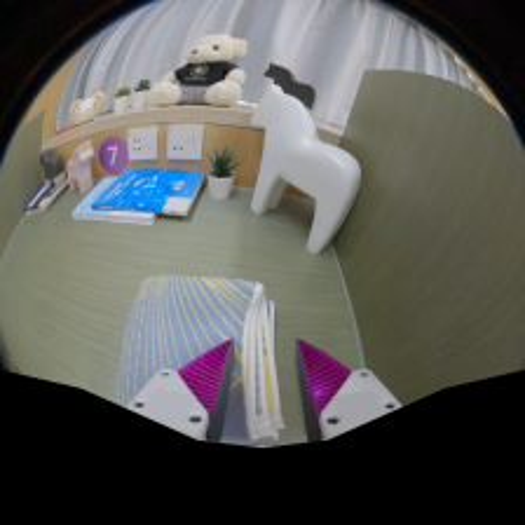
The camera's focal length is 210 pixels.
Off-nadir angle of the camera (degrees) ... 43°
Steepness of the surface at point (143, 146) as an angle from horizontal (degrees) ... 90°
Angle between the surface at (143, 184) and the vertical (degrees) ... 88°
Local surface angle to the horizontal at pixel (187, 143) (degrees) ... 90°
